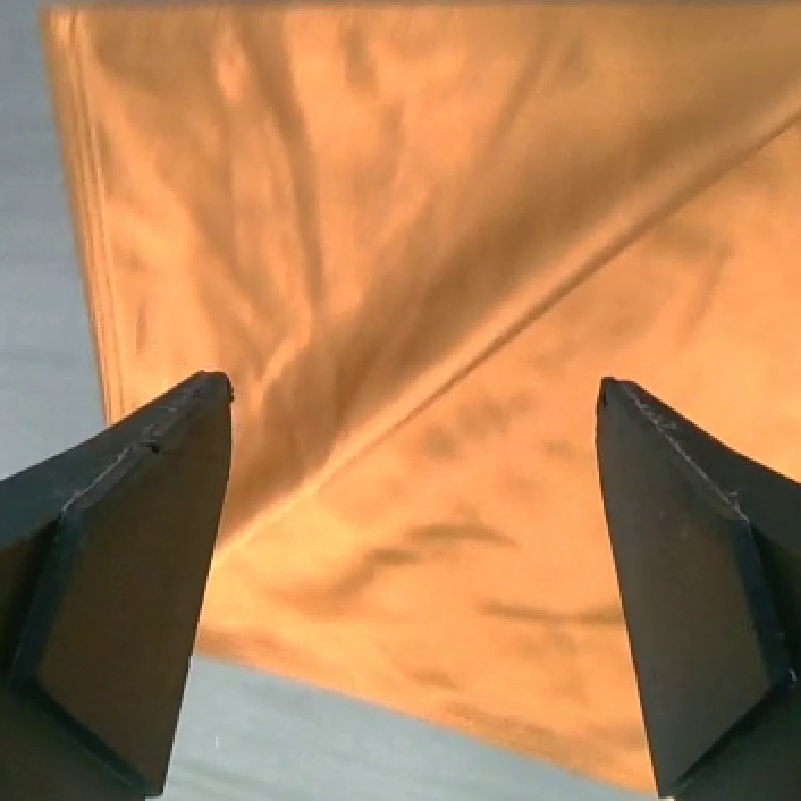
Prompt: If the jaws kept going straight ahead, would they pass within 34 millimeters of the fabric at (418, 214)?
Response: no

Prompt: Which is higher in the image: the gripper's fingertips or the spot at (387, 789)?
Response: the gripper's fingertips

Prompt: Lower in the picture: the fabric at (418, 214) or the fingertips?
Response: the fingertips

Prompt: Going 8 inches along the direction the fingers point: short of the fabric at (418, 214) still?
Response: no

